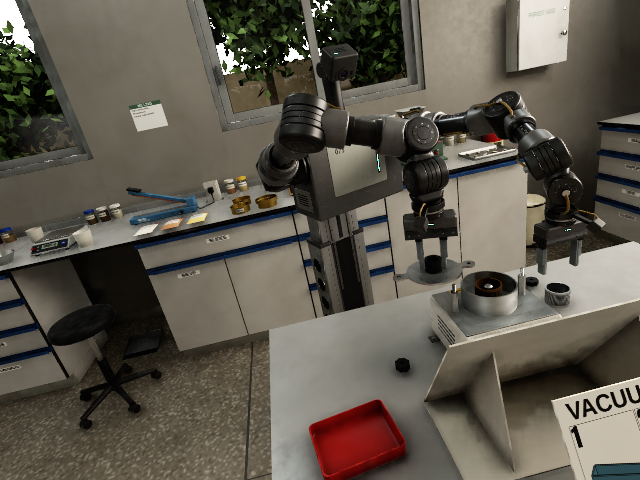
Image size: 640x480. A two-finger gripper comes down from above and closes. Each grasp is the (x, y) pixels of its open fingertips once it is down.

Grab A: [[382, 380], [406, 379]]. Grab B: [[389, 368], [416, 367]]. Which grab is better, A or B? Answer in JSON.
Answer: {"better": "B", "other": "misses"}

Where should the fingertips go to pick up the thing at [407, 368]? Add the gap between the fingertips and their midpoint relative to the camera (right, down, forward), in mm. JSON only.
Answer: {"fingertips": [[391, 369], [414, 367]], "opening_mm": 54, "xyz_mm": [194, 302, 877]}

